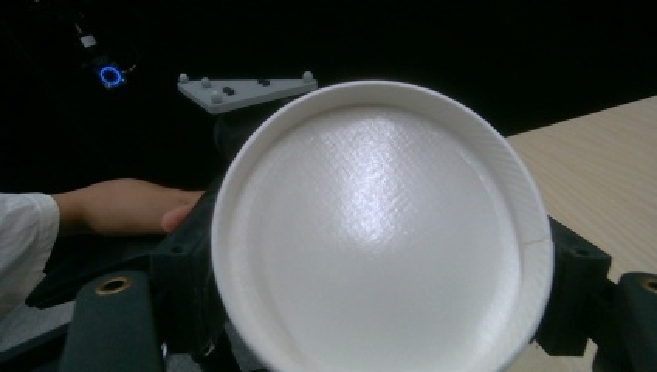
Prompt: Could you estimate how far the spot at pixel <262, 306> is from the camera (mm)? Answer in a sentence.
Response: That's 70 mm.

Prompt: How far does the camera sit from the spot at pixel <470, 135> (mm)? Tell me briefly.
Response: 86 mm or so.

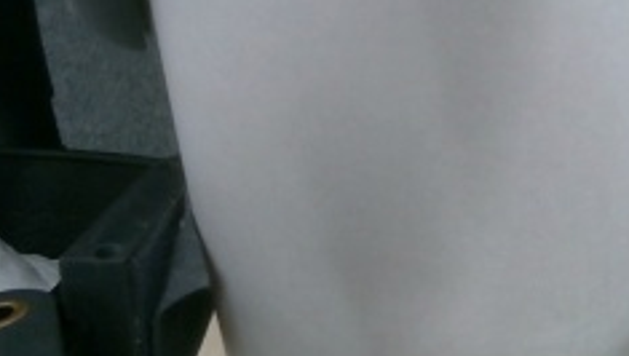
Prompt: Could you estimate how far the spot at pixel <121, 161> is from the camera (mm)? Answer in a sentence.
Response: That's 429 mm.

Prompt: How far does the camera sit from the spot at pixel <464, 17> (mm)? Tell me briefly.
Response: 43 mm or so.

